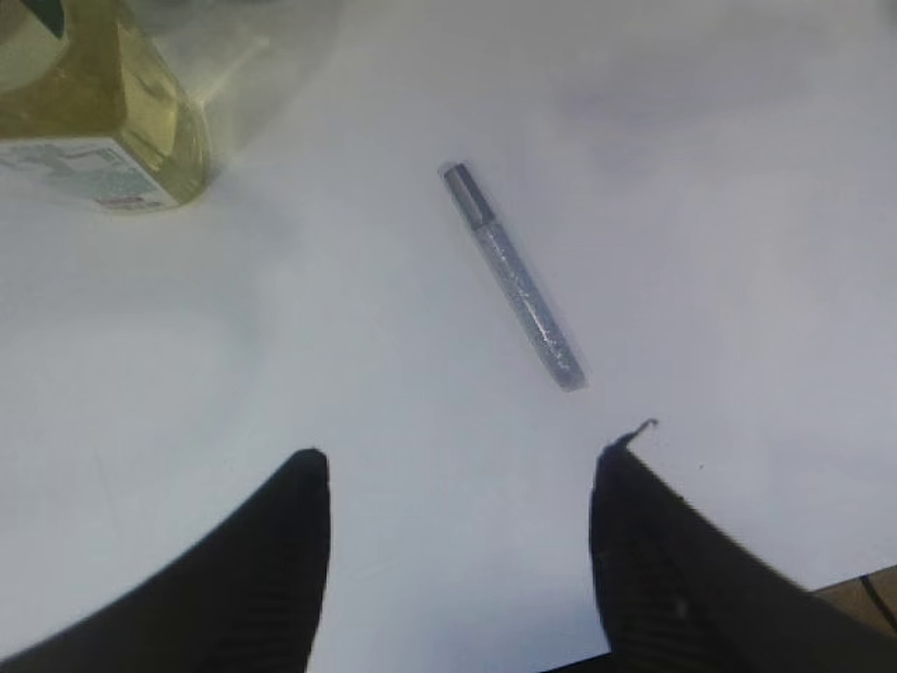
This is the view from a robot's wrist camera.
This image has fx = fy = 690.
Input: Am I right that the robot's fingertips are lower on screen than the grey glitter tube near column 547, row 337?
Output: Yes.
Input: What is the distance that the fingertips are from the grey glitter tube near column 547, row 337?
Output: My estimate: 23.5 cm.
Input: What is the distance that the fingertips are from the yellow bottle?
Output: My estimate: 16.9 cm.
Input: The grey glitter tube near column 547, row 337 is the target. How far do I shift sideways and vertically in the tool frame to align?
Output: You'd move 4.6 cm to the right and 6.4 cm down.
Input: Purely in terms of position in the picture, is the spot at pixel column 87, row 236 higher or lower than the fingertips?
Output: The spot at pixel column 87, row 236 is higher in the picture.
